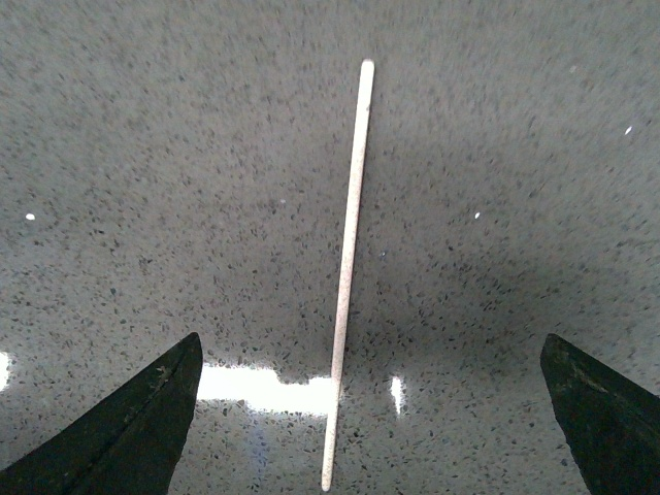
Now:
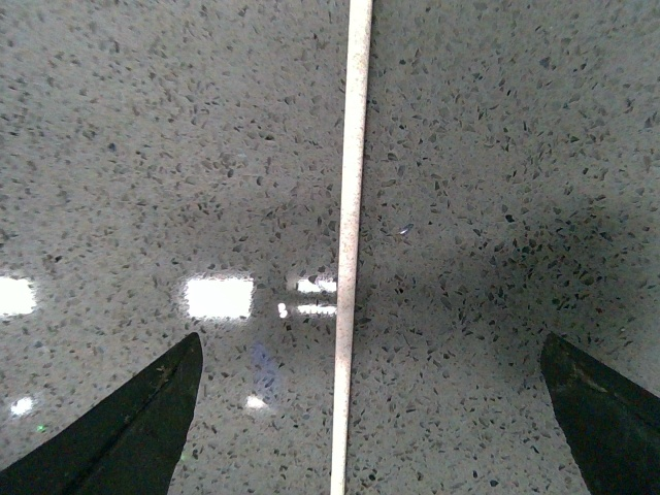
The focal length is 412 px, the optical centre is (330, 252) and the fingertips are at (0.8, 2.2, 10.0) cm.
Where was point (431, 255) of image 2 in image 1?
[401, 270]
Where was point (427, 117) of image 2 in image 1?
[399, 184]
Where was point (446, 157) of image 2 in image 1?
[410, 208]
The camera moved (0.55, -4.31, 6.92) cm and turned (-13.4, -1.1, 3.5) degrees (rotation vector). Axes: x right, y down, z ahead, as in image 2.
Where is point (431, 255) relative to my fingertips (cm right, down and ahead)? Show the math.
Match in image 1: (401, 270)
Lens distortion: small
With the camera's turn undone = (401, 270) rotated by (13.4, 1.1, -3.5) degrees = (409, 168)
Parallax in y = 168 - 255 = -87 px
Pixels from centre = 168 - 252 = -84 px
Depth = (focal length * move down - pixels from centre * move ahead) / parallax = (412 * (-4.31) - (-84) * 6.92) / (-87) = (-1775.72 - (-581.28)) / (-87) = -1194.44 / (-87) = 13.7 cm
Right of the camera = (x - centre x) * depth / focal length = (431 - 330) * 13.7 / 412 = 3.4 cm
Down from the camera = (y - centre y) * depth / focal length = (255 - 252) * 13.7 / 412 = 0.1 cm
From the fingertips = (right, down, depth) - fingertips = (3.4, 0.1, 13.7) - (0.8, 2.2, 10.0) = (2.6, -2.1, 3.7) cm
If I closed now, would that point be between the fingertips? no
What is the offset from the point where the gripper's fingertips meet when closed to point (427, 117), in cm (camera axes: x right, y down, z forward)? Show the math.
Match in image 1: (399, 184)
Lens distortion: small
With the camera's turn undone = (399, 184) rotated by (13.4, 1.1, -3.5) degrees = (405, 74)
Parallax in y = 74 - 117 = -43 px
Pixels from centre = 74 - 252 = -178 px
Depth = (focal length * move down - pixels from centre * move ahead) / parallax = (412 * (-4.31) - (-178) * 6.92) / (-43) = (-1775.72 - (-1231.76)) / (-43) = -543.96 / (-43) = 12.7 cm
Right of the camera = (x - centre x) * depth / focal length = (427 - 330) * 12.7 / 412 = 3.0 cm
Down from the camera = (y - centre y) * depth / focal length = (117 - 252) * 12.7 / 412 = -4.2 cm
From the fingertips = (right, down, depth) - fingertips = (3.0, -4.2, 12.7) - (0.8, 2.2, 10.0) = (2.2, -6.4, 2.7) cm
If I closed now, would that point be between the fingertips? no
